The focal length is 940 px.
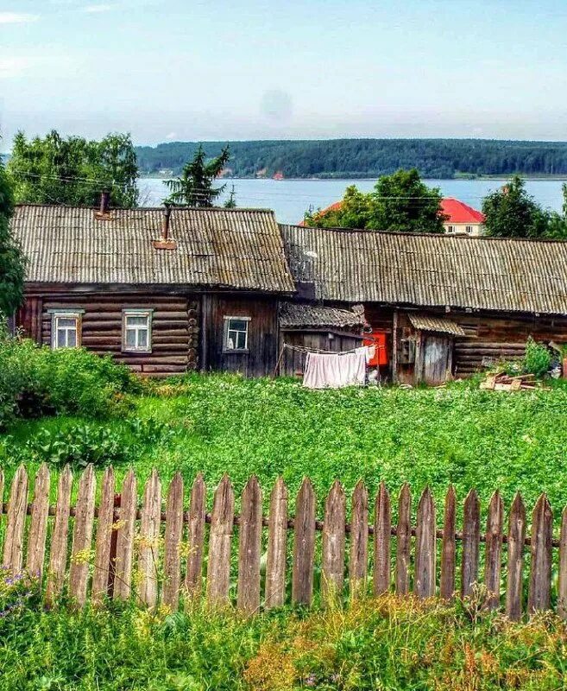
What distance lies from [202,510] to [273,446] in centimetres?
595

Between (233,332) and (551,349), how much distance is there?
10090mm

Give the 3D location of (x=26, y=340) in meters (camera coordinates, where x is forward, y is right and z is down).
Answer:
(18.41, -5.02, -0.09)

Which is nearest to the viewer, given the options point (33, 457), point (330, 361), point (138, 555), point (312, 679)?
point (312, 679)

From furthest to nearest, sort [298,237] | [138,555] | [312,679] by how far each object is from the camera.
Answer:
[298,237] → [138,555] → [312,679]

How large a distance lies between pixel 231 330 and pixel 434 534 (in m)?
19.8

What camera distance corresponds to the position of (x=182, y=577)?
7.48 meters

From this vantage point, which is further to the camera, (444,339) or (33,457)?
(444,339)

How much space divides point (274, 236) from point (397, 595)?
72.1 ft

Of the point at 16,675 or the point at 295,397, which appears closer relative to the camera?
the point at 16,675

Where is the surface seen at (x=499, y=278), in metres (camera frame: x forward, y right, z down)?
(29.78, 6.81, -2.11)

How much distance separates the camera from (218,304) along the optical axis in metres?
26.2

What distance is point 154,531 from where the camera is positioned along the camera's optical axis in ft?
23.1

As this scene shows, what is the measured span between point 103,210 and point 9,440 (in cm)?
1611

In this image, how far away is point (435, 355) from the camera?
28219 mm

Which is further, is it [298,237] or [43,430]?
[298,237]

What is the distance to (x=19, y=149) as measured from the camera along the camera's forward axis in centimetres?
5522

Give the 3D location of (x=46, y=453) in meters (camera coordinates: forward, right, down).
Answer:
(11.74, -2.95, 1.34)

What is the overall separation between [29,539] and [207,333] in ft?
62.2

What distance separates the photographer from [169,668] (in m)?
6.17

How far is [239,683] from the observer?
5.88 m

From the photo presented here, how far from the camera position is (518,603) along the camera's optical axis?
22.1ft

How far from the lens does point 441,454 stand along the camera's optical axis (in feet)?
40.9
